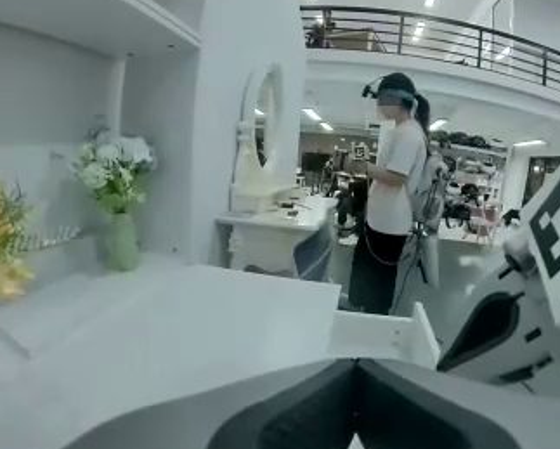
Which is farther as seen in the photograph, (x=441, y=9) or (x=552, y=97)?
(x=441, y=9)

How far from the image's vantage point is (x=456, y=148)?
356.7 centimetres

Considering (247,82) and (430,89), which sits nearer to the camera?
(247,82)

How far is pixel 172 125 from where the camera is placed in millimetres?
601

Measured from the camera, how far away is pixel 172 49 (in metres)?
0.540

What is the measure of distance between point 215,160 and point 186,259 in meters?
0.602

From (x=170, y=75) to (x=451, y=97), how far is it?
14.172 feet

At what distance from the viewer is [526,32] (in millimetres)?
2621

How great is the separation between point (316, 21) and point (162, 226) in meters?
4.613

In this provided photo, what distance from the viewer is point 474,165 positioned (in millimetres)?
3566

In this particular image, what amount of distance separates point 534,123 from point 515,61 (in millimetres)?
1175

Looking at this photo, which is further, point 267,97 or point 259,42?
point 267,97

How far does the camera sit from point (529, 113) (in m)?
2.793

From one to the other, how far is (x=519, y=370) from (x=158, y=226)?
0.736 m

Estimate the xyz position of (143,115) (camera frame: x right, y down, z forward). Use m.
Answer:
(-0.349, -0.265, 0.623)

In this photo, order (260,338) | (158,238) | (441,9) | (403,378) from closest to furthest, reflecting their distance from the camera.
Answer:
(403,378)
(260,338)
(158,238)
(441,9)

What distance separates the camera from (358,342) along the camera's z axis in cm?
55.2

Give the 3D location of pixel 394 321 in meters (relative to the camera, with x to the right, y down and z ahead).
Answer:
(0.246, 0.220, 0.521)

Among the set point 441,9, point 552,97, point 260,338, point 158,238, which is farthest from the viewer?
point 441,9

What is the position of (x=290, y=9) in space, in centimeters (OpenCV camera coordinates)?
(-0.6, -153.4, 159.1)

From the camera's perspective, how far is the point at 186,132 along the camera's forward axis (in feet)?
1.945

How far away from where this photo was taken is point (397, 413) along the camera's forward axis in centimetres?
6.6

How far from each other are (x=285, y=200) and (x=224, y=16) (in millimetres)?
1030
